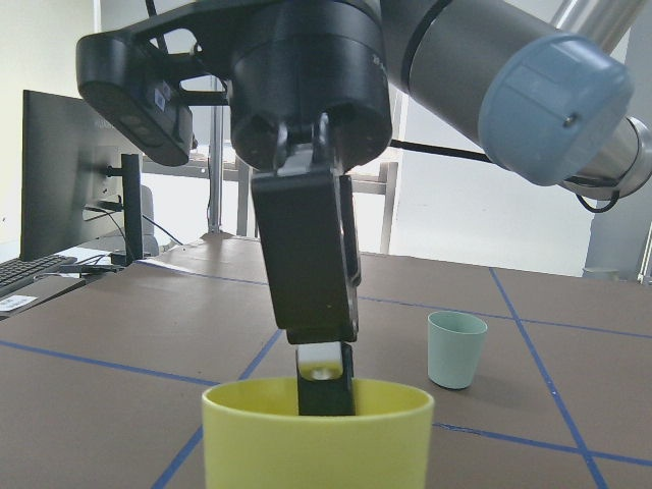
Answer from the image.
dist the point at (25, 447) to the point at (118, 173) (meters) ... 0.805
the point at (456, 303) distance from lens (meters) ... 0.963
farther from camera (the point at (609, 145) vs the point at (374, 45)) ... point at (609, 145)
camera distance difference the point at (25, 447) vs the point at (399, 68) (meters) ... 0.144
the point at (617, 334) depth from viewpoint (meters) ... 0.862
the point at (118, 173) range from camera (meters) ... 1.132
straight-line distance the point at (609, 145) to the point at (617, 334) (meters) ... 0.617
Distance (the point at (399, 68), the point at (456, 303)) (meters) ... 0.731
